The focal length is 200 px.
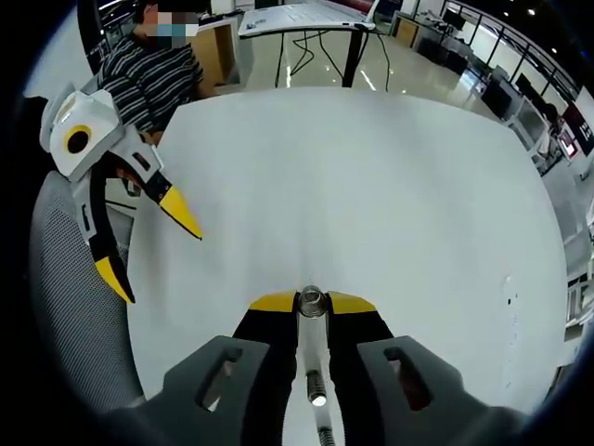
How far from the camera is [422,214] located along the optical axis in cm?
24.5

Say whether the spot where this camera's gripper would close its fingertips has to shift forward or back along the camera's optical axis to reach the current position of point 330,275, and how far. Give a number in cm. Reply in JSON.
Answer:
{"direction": "forward", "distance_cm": 7.6}

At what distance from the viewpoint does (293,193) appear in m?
0.247

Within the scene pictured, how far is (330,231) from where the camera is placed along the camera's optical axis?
22.6cm

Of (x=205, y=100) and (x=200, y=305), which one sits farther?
(x=205, y=100)

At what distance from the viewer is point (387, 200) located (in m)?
0.250

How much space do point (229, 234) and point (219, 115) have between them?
9.69 inches

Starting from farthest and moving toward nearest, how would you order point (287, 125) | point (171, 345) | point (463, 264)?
point (287, 125) → point (463, 264) → point (171, 345)

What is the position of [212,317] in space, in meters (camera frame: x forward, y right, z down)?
(0.172, -0.097, 0.108)

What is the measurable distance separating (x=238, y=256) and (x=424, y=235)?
0.779 ft

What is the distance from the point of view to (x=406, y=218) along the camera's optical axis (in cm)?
24.0

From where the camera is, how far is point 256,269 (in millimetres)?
201

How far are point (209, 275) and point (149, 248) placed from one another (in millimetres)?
102

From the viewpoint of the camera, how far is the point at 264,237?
218 millimetres

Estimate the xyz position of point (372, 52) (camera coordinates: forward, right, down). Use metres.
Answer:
(2.180, 1.083, -2.563)

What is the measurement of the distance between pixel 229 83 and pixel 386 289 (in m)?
2.206

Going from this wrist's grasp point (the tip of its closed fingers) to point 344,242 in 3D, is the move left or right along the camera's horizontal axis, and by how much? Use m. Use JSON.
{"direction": "right", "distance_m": 0.043}

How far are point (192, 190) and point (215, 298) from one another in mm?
151

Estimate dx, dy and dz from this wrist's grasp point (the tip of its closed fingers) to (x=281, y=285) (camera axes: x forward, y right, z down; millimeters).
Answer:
(69, -27, 12)

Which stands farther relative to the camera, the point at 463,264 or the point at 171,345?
the point at 463,264

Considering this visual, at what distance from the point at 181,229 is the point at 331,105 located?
0.331 m

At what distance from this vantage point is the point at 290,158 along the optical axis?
0.273m

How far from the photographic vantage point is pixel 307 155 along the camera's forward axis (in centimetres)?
27.6

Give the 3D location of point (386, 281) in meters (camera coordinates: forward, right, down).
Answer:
(0.201, 0.093, 0.075)

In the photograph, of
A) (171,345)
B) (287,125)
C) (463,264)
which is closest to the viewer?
(171,345)

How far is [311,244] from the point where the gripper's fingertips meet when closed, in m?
0.096

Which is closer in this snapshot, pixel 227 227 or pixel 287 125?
pixel 227 227
